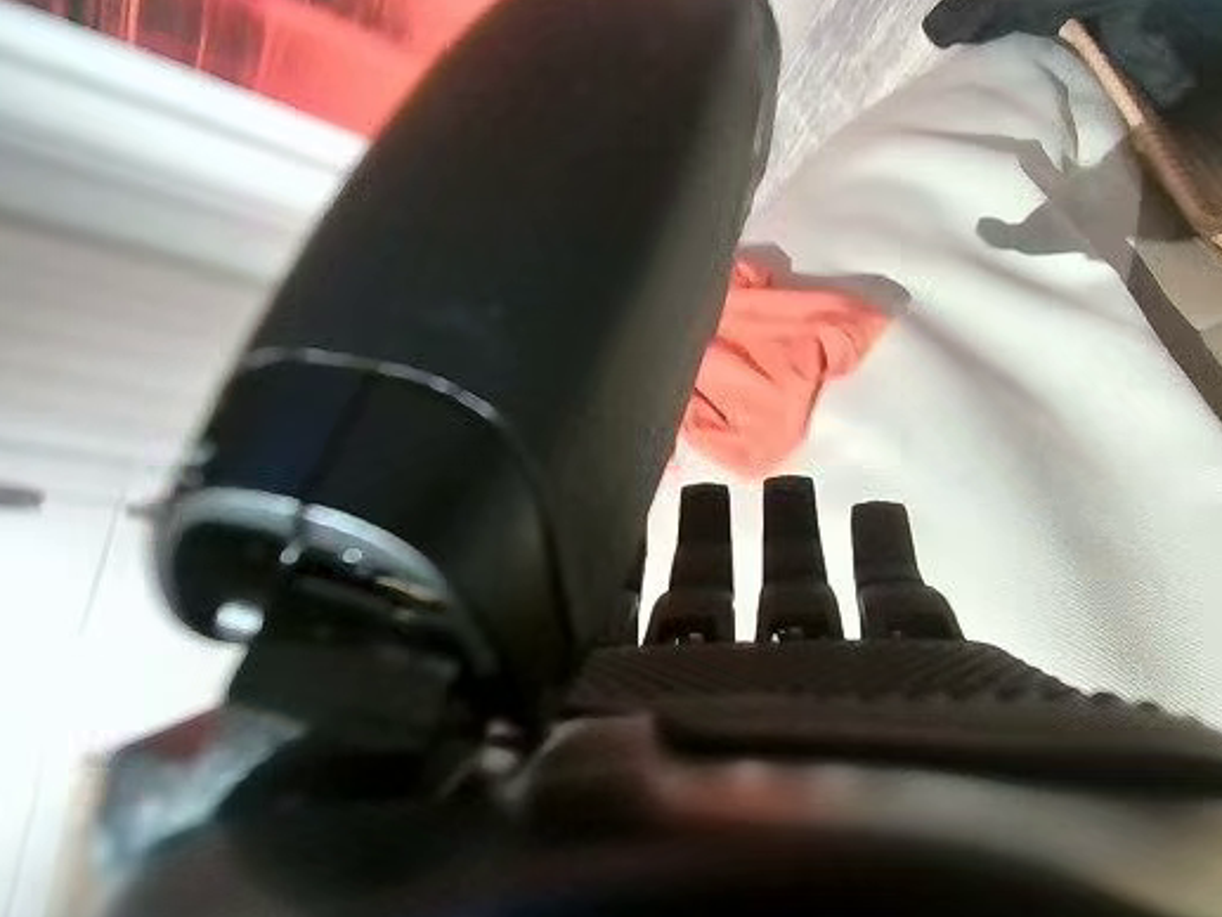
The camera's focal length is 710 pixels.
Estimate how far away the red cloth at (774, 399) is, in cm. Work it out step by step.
True span ≈ 13.4 cm
Endpoints: (748, 477), (812, 289)
Span in pixels = √((812 − 748)² + (477 − 289)²) = 199 px
Depth = focal length × true span / span in pixels = 710 × 13.4 / 199 = 47.8 cm
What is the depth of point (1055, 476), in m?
0.404
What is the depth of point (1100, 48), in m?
0.587
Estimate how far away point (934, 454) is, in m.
0.423
